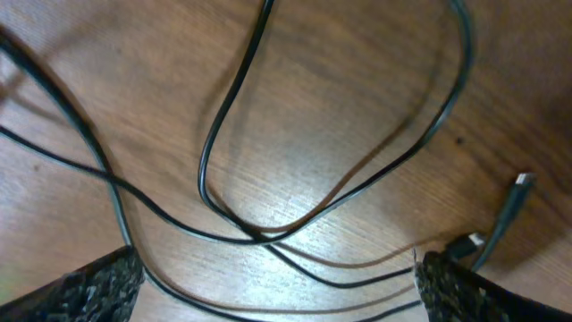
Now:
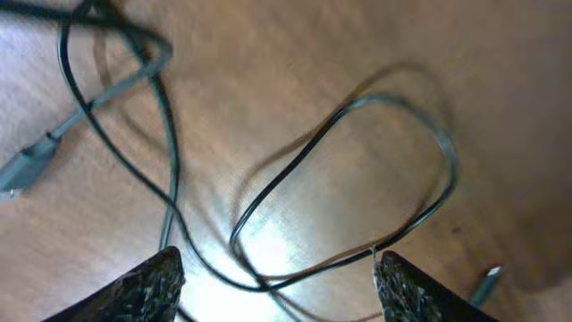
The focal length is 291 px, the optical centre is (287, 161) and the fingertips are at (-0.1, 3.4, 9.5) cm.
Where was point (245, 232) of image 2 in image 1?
[214, 176]
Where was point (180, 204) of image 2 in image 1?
[119, 168]
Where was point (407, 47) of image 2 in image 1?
out of view
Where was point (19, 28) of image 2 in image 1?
out of view
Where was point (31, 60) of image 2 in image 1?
out of view
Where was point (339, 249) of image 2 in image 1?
[335, 178]
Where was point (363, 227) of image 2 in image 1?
[353, 145]
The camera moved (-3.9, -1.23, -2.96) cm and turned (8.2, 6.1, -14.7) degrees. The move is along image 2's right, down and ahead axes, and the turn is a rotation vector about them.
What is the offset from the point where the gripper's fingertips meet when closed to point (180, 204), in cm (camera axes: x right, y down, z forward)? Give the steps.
In image 1: (119, 168)
Lens distortion: small
Without the rotation = (119, 168) rotated by (-8.2, -6.1, 14.7) degrees = (73, 161)
Shift in x = 73 − 180 = -107 px
Pixels from centre = 73 − 287 = -214 px
Depth = (focal length × move right − pixels from centre × move ahead) / shift = (291 × (-3.9) − (-214) × (-2.96)) / (-107) = (-1134.9 − 633.44) / (-107) = -1768.34 / (-107) = 16.5 cm
Right of the camera = (x − centre x) × depth / focal length = (180 − 287) × 16.5 / 291 = -6.1 cm
Down from the camera = (y − centre y) × depth / focal length = (204 − 161) × 16.5 / 291 = 2.4 cm
Offset = (right, down, depth) − fingertips = (-6.1, 2.4, 16.5) − (-0.1, 3.4, 9.5) = (-6.0, -1.0, 7.0) cm
Would the fingertips close on that exact spot? no
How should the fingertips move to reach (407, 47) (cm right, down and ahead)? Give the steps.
In image 1: out of view, so can't triangulate
Depth by eye ≈ 13.8 cm
Right of the camera = (x − centre x) × depth / focal length = (407 − 287) × 13.8 / 291 = 5.7 cm
Down from the camera = (y − centre y) × depth / focal length = (47 − 161) × 13.8 / 291 = -5.4 cm
Offset = (right, down, depth) − fingertips = (5.7, -5.4, 13.8) − (-0.1, 3.4, 9.5) = (5.8, -8.8, 4.3) cm
Would the fingertips close on that exact spot? no
